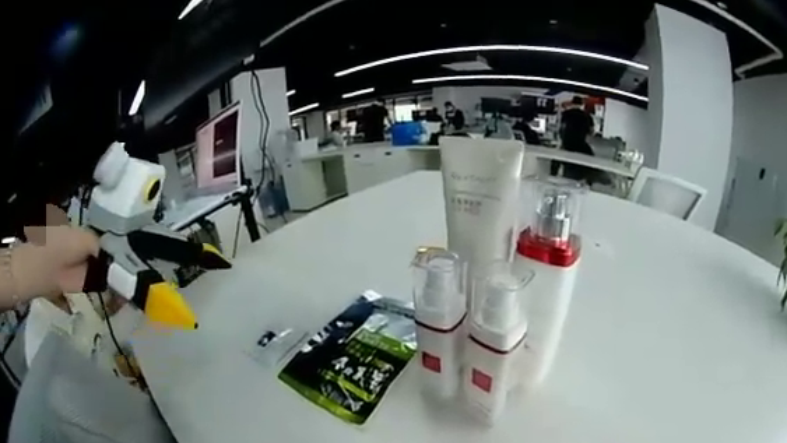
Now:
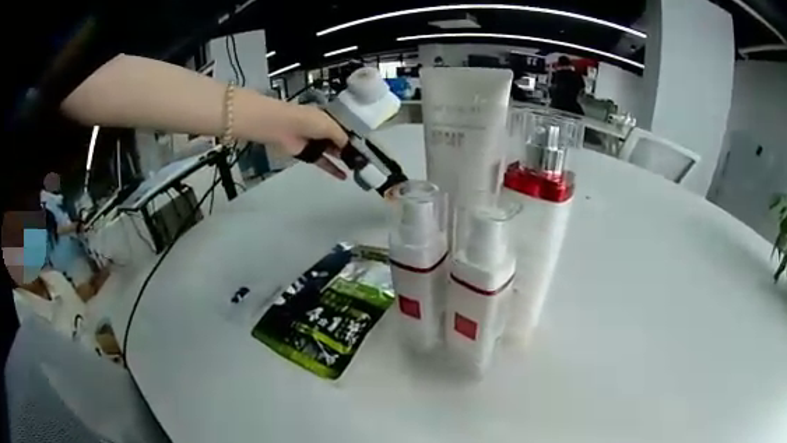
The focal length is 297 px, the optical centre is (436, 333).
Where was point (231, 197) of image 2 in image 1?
[254, 238]
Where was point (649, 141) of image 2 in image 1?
[656, 181]
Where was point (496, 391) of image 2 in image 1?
[509, 438]
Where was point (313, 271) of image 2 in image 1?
[338, 321]
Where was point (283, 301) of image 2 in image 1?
[309, 348]
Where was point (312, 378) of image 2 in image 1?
[337, 422]
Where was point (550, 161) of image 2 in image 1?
[557, 228]
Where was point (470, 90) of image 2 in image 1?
[486, 161]
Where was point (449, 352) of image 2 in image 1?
[466, 403]
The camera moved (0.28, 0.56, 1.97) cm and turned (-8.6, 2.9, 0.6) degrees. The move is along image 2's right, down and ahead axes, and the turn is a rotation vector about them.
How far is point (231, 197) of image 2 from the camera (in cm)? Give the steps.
Same point in image 1: (254, 238)
Lens distortion: too large to triangulate
Depth ~ 68.1 cm
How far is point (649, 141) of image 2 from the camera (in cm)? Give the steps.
Same point in image 1: (656, 181)
Lens distortion: too large to triangulate
Depth ~ 69.0 cm
